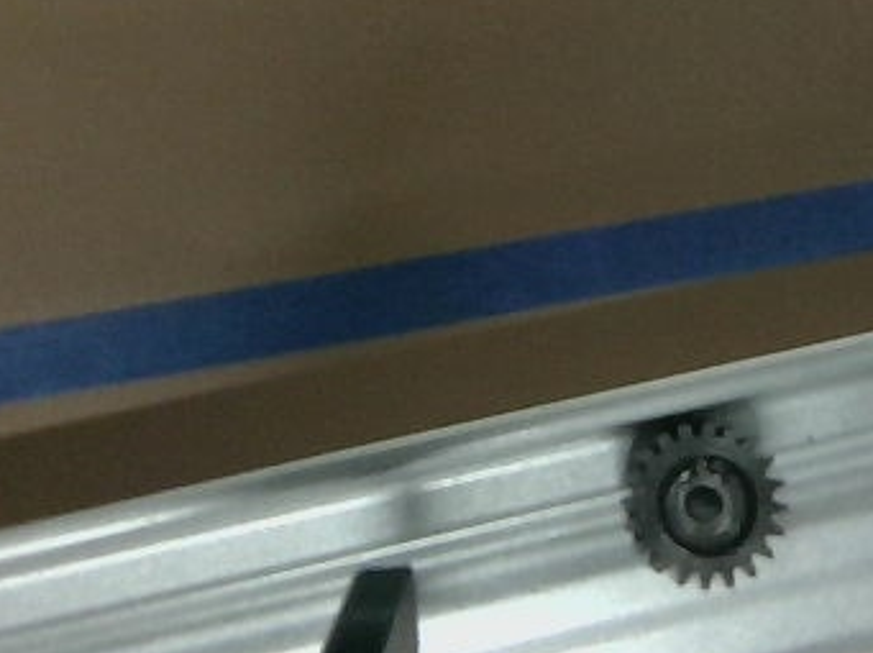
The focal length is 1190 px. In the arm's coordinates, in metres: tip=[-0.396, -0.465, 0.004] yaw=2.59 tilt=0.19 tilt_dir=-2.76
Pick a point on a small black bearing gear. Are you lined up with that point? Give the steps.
Small black bearing gear: pixel (702, 503)
Spot straight below the gripper: (675, 604)
Offset right in the picture ~ 0.003 m
Offset up in the picture ~ 0.016 m
Picture right, in the arm's axes = (cos(yaw), sin(yaw)) = (cos(2.59), sin(2.59)) = (-0.852, 0.524)
Picture up, in the arm's axes = (-sin(yaw), cos(yaw)) = (-0.524, -0.852)
Move = offset right * picture right + offset up * picture up = 0.003 * (-0.852, 0.524) + 0.016 * (-0.524, -0.852) = (-0.011, -0.012) m
Goal = tip + move = (-0.396, -0.465) + (-0.011, -0.012) = (-0.407, -0.477) m
Length of the move = sqrt((-0.011)**2 + (-0.012)**2) = 0.016 m
Lined up (within 0.02 m)? 0.016 < 0.02, so yes
